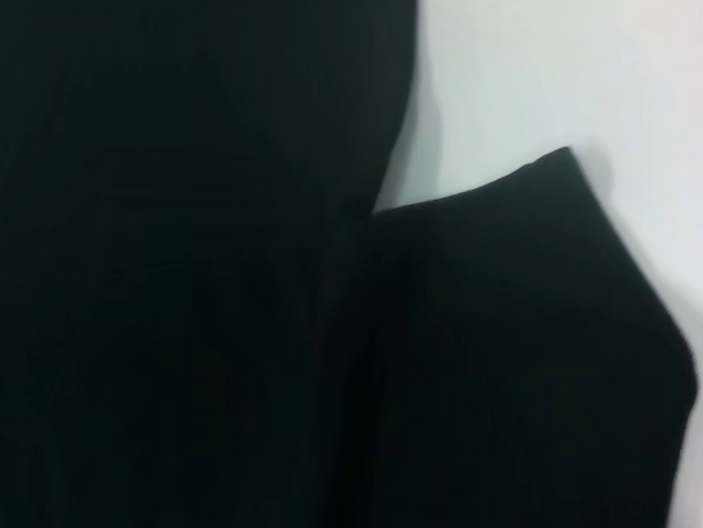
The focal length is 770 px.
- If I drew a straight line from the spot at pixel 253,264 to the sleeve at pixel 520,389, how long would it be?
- Roughly 10.7 cm.
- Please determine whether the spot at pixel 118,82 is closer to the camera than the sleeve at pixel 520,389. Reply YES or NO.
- NO.
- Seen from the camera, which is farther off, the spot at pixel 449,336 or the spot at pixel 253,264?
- The spot at pixel 253,264.
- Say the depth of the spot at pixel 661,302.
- Roughly 21.6 cm.
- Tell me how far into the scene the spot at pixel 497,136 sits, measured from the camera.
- Roughly 25.6 cm.
